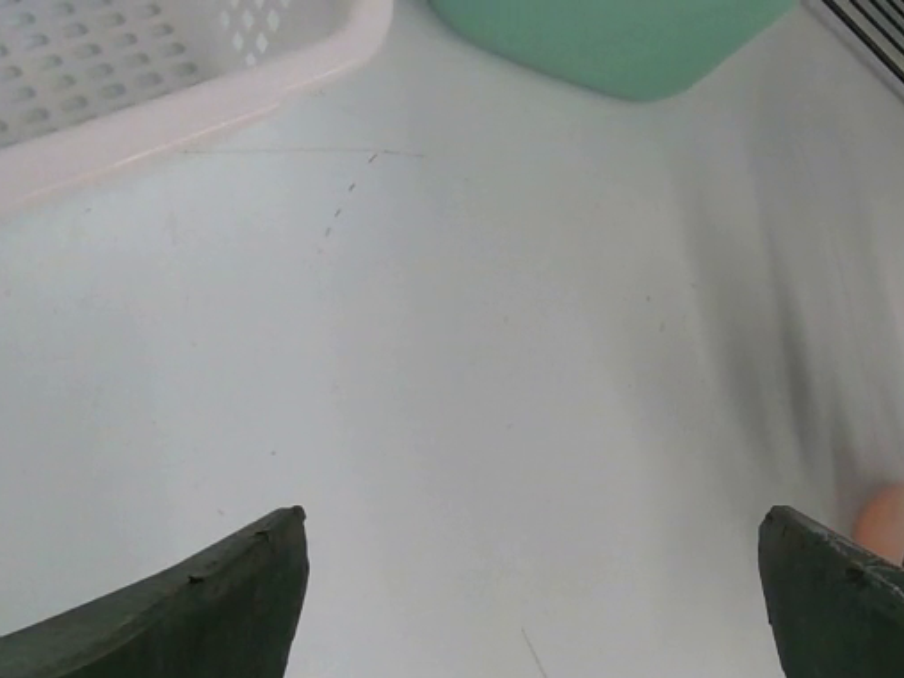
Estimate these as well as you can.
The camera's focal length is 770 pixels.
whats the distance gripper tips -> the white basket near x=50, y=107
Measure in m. It measures 0.293 m.
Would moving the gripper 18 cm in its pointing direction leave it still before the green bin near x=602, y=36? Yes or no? yes
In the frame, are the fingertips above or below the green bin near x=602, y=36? In the frame, the fingertips are below the green bin near x=602, y=36.
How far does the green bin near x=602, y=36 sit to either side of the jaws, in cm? About 3.3 cm right.
